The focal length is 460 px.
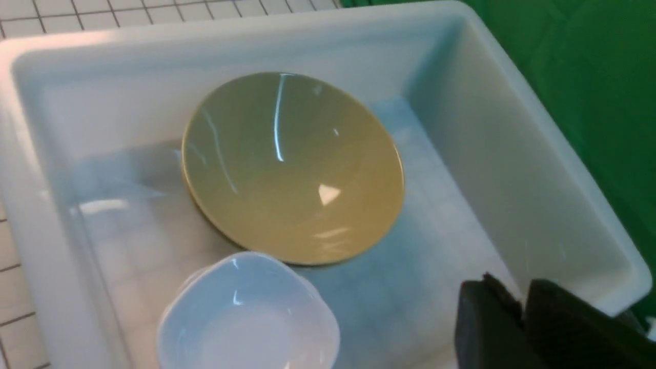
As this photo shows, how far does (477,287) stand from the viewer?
11.3 centimetres

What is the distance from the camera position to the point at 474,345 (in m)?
0.101

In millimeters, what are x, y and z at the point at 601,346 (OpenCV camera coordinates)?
(54, 31, 92)

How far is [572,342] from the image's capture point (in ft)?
0.331

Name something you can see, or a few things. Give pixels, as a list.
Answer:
- olive-yellow bowl (292,163)

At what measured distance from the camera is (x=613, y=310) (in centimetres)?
39.3

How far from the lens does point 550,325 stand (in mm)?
109

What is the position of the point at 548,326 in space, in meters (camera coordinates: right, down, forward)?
(0.052, 0.032, 0.110)

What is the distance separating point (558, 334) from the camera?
0.106 metres

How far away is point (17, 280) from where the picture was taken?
41.0cm

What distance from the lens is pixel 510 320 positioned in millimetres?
97
